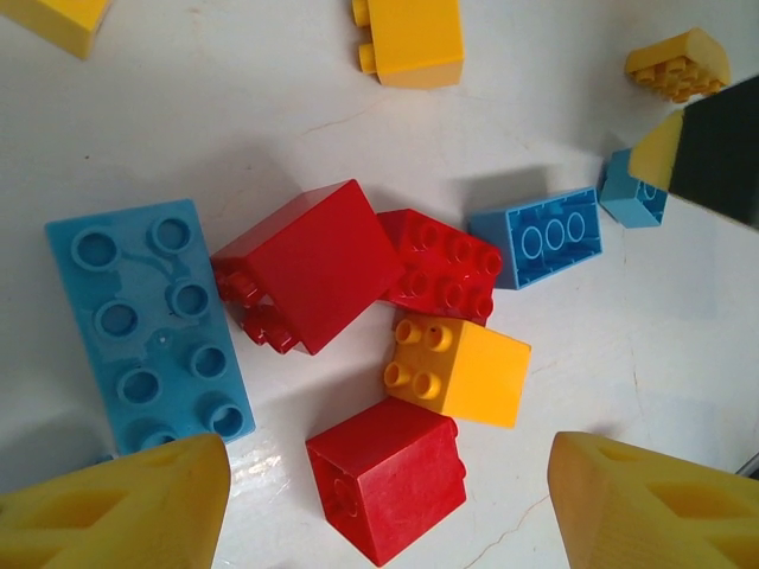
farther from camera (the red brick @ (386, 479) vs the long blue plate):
The red brick
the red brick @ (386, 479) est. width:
4.9 cm
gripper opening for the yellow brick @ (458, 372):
3.1 cm
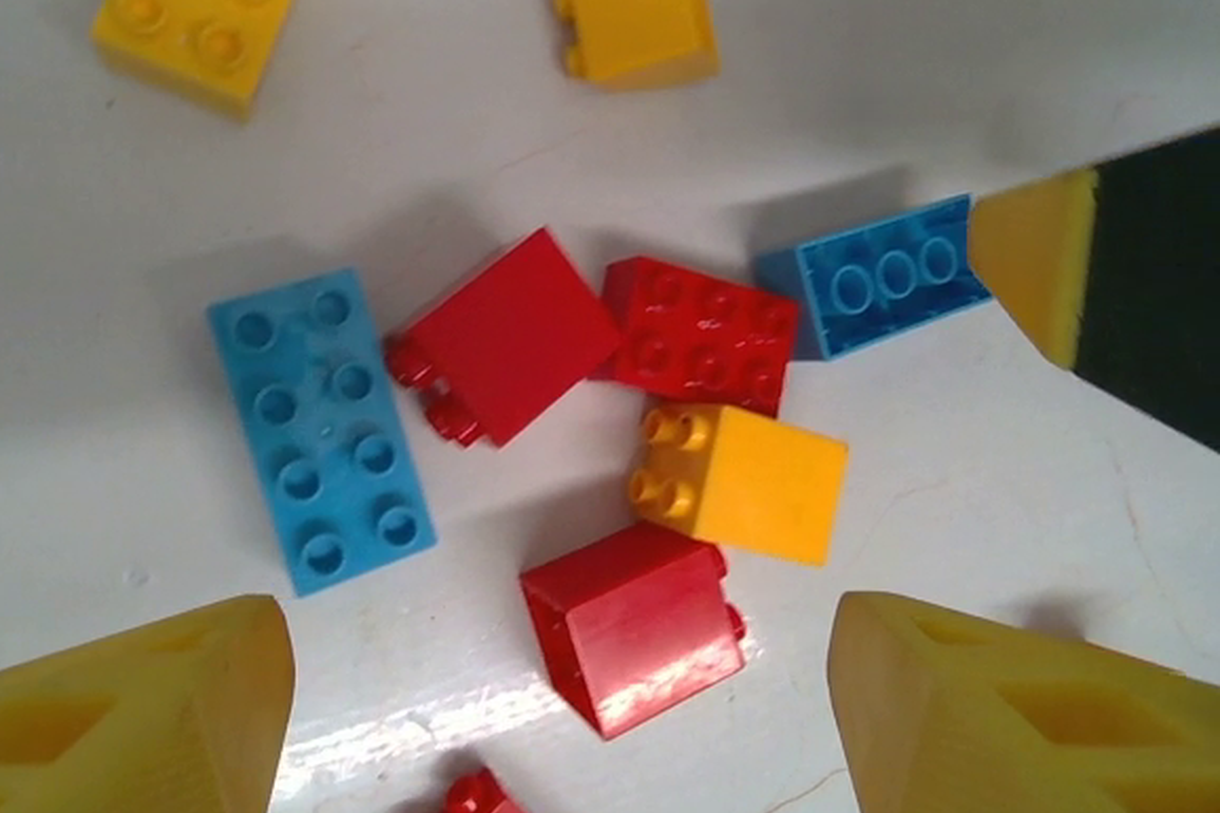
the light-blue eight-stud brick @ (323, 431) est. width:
3.1 cm
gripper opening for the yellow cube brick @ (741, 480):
3.1 cm
